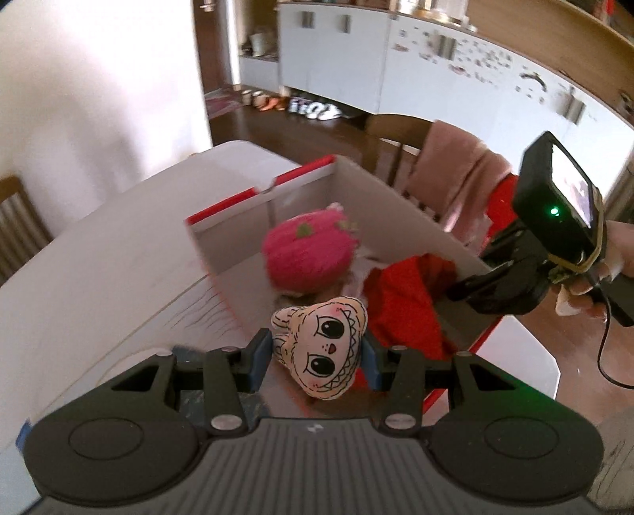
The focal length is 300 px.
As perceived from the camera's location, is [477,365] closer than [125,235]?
Yes

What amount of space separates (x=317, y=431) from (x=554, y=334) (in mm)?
1599

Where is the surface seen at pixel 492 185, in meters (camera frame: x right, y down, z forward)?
(0.377, -0.168, 0.537)

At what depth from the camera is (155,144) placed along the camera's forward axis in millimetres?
1060

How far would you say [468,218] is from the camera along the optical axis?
0.613 metres

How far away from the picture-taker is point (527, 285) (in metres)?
0.165

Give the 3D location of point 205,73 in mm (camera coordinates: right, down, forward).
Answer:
(-1110, -1904, 2381)

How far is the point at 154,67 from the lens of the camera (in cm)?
83.3

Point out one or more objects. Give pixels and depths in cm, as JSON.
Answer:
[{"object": "red cardboard box", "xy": [222, 254], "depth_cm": 34.1}, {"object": "small beige doll-face plush", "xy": [323, 351], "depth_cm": 12.6}, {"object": "white table", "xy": [99, 254], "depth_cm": 37.7}, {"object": "pink strawberry plush", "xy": [309, 254], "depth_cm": 26.0}]

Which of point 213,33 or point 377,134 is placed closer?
point 377,134

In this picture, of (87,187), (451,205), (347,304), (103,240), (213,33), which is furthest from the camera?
(213,33)

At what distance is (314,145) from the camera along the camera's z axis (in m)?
1.949

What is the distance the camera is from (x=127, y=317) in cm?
32.0

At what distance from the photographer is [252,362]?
0.100m

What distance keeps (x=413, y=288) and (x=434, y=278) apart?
47mm

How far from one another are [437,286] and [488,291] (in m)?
0.072

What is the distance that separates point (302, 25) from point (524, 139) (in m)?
1.731

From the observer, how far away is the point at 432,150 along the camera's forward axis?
61.4 centimetres
